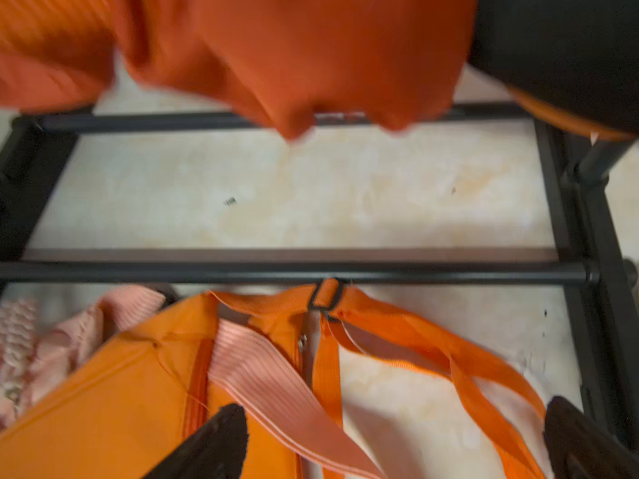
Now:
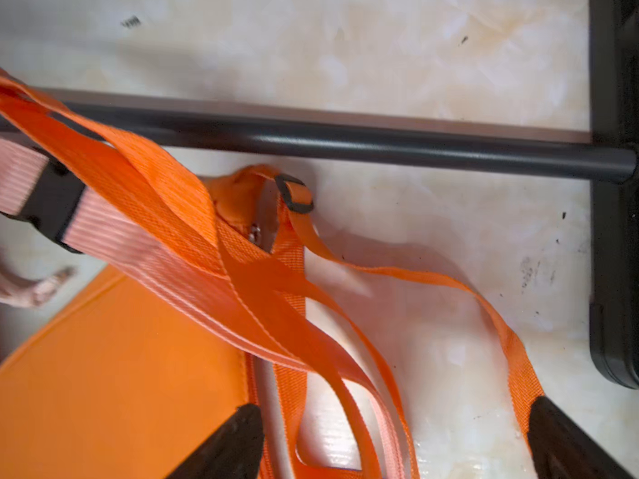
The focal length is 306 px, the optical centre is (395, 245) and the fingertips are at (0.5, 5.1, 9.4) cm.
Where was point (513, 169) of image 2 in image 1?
[499, 282]
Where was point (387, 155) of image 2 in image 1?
[405, 279]
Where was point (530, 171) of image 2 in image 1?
[512, 283]
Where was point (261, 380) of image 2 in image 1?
out of view
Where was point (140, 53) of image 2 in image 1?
[235, 221]
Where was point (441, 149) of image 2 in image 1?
[443, 273]
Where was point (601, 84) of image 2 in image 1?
[556, 214]
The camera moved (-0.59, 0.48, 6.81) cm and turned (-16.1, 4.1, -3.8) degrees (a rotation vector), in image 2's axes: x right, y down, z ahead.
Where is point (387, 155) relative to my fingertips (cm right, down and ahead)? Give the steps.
Match in image 1: (405, 279)
Lens distortion: small, but non-square pixels can throw off triangulation
Depth: about 17.3 cm
Right of the camera: about -0.5 cm
Down from the camera: about -4.7 cm
From the fingertips = (right, down, depth) - fingertips = (-0.5, -4.7, 17.3) - (0.5, 5.1, 9.4) = (-1.0, -9.8, 7.9) cm
Between the fingers? no
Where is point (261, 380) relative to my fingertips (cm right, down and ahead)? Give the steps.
Match in image 1: out of view, so can't triangulate
Depth: about 17.6 cm
Right of the camera: about -7.7 cm
Down from the camera: about 7.3 cm
From the fingertips = (right, down, depth) - fingertips = (-7.7, 7.3, 17.6) - (0.5, 5.1, 9.4) = (-8.2, 2.2, 8.2) cm
Between the fingers? no
